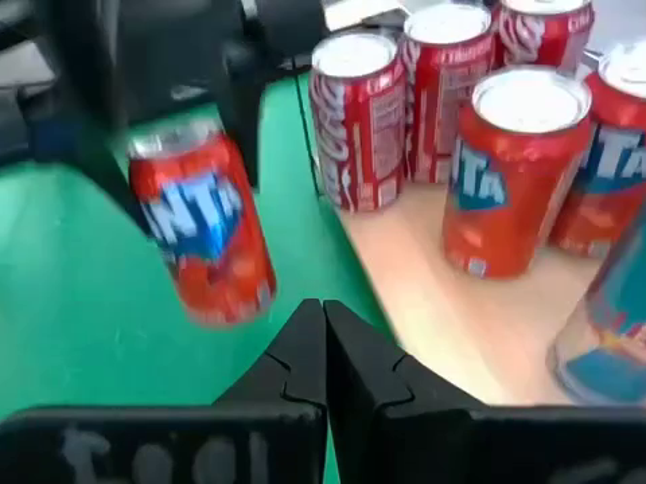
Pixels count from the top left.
Looking at the orange Fanta can seen at (201, 222), how wide is it? Report lengths in centimetres.
Answer: 5.9 centimeters
How long is the orange Fanta can seen at (201, 222), measured along its longest visible side? Report lengths in centimetres.
Answer: 12.0 centimeters
Say the depth of the orange Fanta can seen at (201, 222). Report lengths in centimetres.
Answer: 23.3 centimeters
